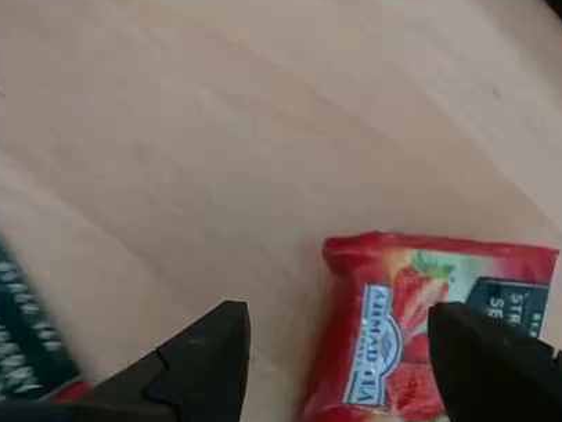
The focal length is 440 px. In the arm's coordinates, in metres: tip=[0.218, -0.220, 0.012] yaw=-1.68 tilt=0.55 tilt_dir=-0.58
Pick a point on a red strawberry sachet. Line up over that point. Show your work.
Red strawberry sachet: at (374, 404)
Going straight down, the gripper lands at: (299, 304)
Error right in the picture: about 0.024 m
Error up in the picture: about -0.033 m
Picture right, in the arm's axes = (cos(yaw), sin(yaw)) = (cos(-1.68), sin(-1.68)) = (-0.109, -0.994)
Picture up, in the arm's axes = (-sin(yaw), cos(yaw)) = (0.994, -0.109)
Move = error right * picture right + error up * picture up = 0.024 * (-0.109, -0.994) + (-0.033) * (0.994, -0.109) = (-0.035, -0.020) m
Goal = tip + move = (0.218, -0.220) + (-0.035, -0.020) = (0.183, -0.240) m
Distance to move = sqrt((-0.035)^2 + (-0.020)^2) = 0.040 m
Lined up before the move (within 0.02 m)? 0.040 >= 0.02, so no
